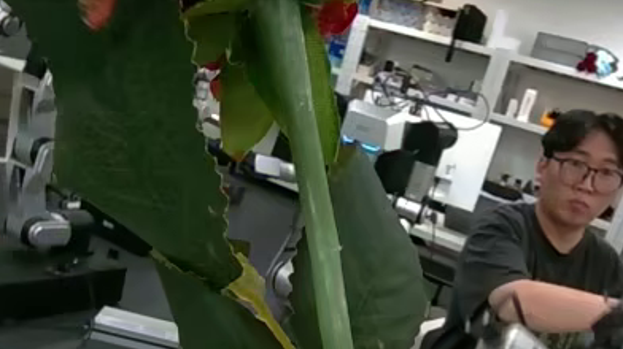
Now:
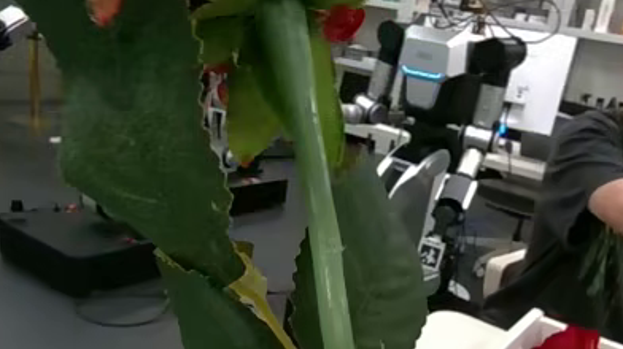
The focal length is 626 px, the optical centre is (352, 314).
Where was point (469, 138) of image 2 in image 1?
[400, 209]
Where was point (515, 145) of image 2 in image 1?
[440, 216]
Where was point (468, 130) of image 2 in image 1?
[399, 201]
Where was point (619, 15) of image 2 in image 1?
[539, 107]
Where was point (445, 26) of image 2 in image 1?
[385, 104]
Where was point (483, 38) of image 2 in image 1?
[420, 120]
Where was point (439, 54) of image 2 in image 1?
[378, 129]
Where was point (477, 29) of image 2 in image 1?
[414, 110]
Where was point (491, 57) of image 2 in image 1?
[426, 138]
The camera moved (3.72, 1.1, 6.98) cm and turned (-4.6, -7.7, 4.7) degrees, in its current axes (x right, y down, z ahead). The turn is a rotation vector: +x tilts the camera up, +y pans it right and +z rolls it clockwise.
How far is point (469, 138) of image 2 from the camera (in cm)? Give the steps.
In image 1: (400, 209)
Lens distortion: small
With the camera's turn undone = (400, 209) rotated by (4.6, 7.7, -4.7) degrees = (476, 147)
Disparity in y = 147 - 138 = 9 px, too small to triangulate
Estimated depth ~ 211.8 cm
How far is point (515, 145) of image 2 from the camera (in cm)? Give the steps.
In image 1: (440, 216)
Lens distortion: small
With the camera's turn undone = (440, 216) rotated by (4.6, 7.7, -4.7) degrees = (519, 149)
Disparity in x = 519 - 515 = 4 px, too small to triangulate
Estimated depth ~ 309.5 cm
